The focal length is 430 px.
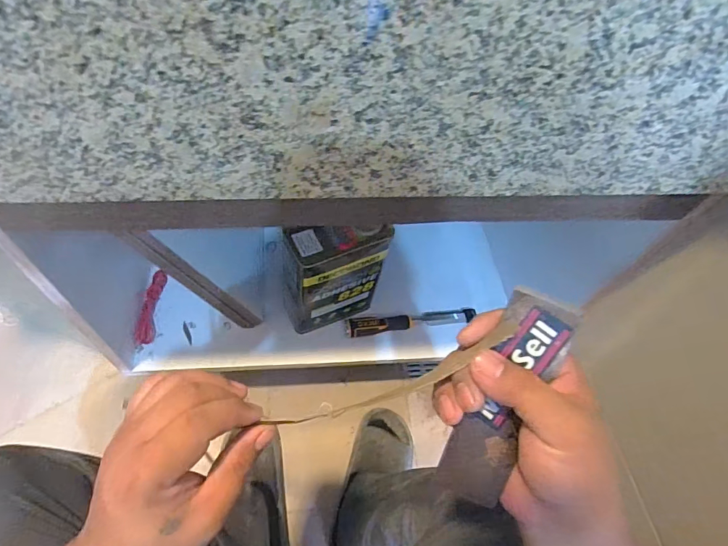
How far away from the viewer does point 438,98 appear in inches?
12.37

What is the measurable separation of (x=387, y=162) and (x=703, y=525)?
58.6 centimetres

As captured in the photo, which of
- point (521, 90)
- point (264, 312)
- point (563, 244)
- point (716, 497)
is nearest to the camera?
point (521, 90)

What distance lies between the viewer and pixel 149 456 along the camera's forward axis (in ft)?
0.73

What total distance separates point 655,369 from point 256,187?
576 millimetres

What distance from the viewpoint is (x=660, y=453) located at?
1.968 ft

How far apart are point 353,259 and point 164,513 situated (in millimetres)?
491

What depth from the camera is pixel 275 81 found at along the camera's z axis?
0.929 feet

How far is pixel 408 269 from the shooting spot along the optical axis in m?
0.94

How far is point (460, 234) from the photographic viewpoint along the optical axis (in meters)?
0.89

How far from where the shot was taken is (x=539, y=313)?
0.27 meters

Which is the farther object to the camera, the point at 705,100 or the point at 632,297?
the point at 632,297

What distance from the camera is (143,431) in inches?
9.02

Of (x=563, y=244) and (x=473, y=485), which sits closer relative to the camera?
(x=473, y=485)

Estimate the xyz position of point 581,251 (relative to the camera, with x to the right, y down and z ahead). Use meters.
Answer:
(0.341, -0.034, 0.713)

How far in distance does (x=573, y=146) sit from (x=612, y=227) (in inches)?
13.21

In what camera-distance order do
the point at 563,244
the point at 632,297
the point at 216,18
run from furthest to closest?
the point at 563,244 > the point at 632,297 > the point at 216,18

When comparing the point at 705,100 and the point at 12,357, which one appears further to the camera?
the point at 12,357

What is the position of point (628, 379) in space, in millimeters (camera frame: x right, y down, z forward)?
(373, 151, 647)

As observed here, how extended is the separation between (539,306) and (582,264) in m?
0.52

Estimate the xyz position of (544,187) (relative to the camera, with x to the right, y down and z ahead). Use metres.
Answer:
(0.163, -0.079, 0.410)

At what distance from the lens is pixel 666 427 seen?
1.957 ft

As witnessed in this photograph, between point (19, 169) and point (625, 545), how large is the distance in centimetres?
47.2
